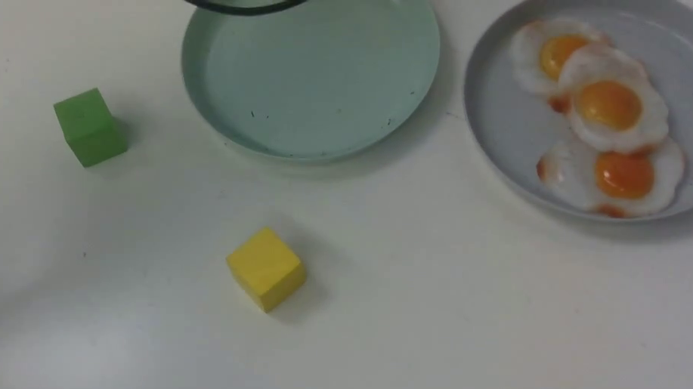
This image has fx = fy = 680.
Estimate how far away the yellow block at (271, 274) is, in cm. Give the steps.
True span ≈ 4.4 cm
Edges: (246, 242), (288, 295)
Span in pixels = √((288 - 246)² + (295 - 242)²) = 68 px
Distance from the camera = focal length × true span / span in pixels = 680 × 4.4 / 68 = 44.0 cm
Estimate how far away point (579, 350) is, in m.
0.423
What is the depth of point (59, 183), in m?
0.505
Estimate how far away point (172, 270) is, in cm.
47.1
